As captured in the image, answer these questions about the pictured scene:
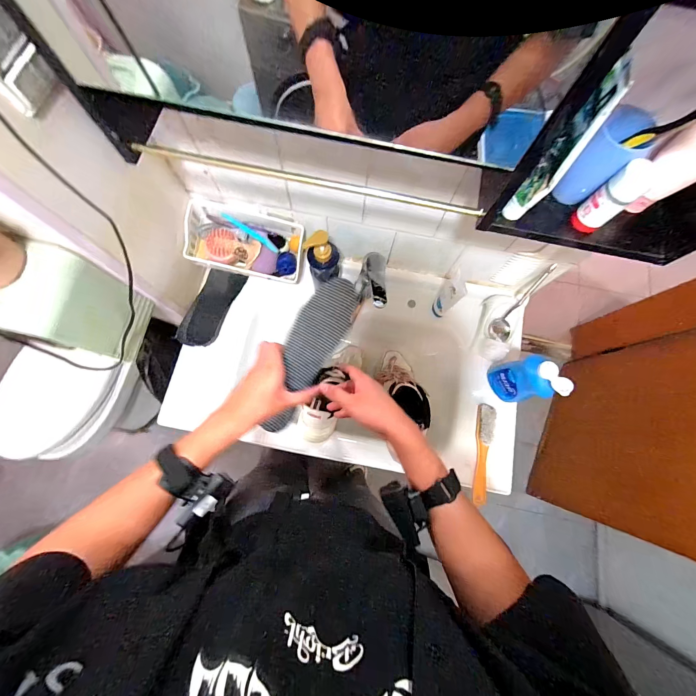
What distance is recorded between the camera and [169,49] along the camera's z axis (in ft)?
4.89

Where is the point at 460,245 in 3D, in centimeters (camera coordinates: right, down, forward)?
(24.4, -22.1, 65.4)

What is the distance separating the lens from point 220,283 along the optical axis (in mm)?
779

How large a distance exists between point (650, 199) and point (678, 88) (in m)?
0.12

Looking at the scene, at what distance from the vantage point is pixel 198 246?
693mm

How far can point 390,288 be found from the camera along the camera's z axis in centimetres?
98.3

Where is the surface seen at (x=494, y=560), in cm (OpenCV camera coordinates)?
(15.9, 23.0, 32.8)

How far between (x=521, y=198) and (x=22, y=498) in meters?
2.03

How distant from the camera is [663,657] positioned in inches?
40.47

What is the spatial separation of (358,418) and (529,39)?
2.266ft

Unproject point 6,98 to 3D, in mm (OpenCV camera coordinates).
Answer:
(-351, -256, 312)

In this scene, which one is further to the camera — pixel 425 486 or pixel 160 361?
pixel 160 361

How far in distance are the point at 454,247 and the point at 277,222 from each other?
15.65 inches

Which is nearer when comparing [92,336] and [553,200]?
[553,200]

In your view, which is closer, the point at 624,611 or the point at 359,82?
the point at 359,82

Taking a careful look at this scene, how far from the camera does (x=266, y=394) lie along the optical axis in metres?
0.44

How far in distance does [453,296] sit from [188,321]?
60.6 cm

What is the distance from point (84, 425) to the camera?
1.04m

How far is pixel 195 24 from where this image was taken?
146.2 centimetres

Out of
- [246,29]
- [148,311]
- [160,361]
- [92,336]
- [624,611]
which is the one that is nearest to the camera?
[92,336]

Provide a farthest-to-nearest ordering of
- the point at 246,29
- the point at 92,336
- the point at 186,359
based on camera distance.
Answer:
1. the point at 246,29
2. the point at 186,359
3. the point at 92,336

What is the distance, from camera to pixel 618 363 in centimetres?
121.2

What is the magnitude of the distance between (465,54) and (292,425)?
80.9cm
